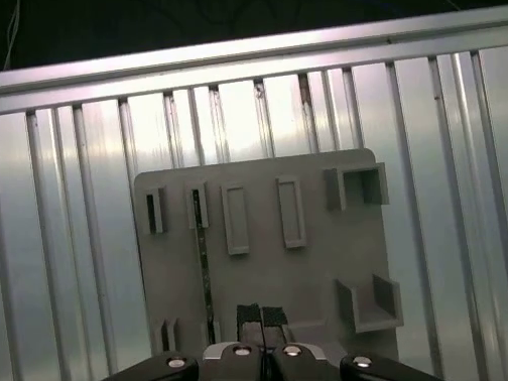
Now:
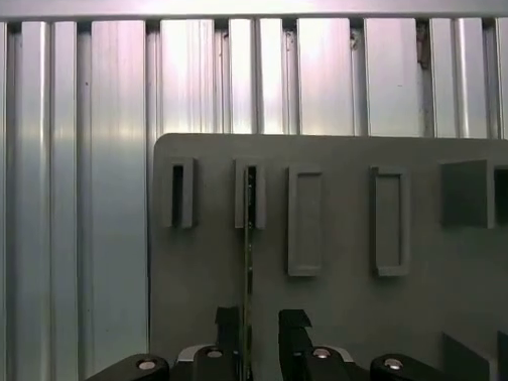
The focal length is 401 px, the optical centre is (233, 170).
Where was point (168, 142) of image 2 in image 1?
[142, 179]
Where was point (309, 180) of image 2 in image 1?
[235, 192]
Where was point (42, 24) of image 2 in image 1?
[49, 110]
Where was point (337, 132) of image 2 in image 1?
[252, 156]
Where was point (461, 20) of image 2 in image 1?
[328, 71]
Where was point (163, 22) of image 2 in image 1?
[129, 98]
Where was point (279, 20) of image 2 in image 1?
[206, 87]
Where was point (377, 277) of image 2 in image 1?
[286, 249]
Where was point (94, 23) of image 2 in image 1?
[83, 105]
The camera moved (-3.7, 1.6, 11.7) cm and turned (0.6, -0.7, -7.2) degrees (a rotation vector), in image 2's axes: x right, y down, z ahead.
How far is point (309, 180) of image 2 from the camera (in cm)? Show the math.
Same point in image 1: (235, 192)
Lens distortion: small
With the camera's turn undone = (235, 192) rotated by (-0.6, 0.7, 7.2) degrees = (237, 197)
Parallax in x = 237 - 309 = -72 px
Pixels from centre = 237 - 233 = 4 px
Depth = (focal length · move right - pixels from centre · move ahead) / parallax = (401 · (-3.7) - 4 · 11.7) / (-72) = (-1483.7 - 46.8) / (-72) = -1530.5 / (-72) = 21.3 cm
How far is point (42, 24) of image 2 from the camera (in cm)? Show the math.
Same point in image 1: (49, 110)
Lens distortion: small
With the camera's turn undone = (49, 110) rotated by (-0.6, 0.7, 7.2) degrees = (64, 92)
Parallax in y = 92 - 24 = 68 px
Pixels from centre = 92 - 170 = -78 px
Depth = (focal length · move down - pixels from centre · move ahead) / parallax = (401 · 1.6 - (-78) · 11.7) / 68 = (641.6 - (-912.6)) / 68 = 1554.2 / 68 = 22.9 cm
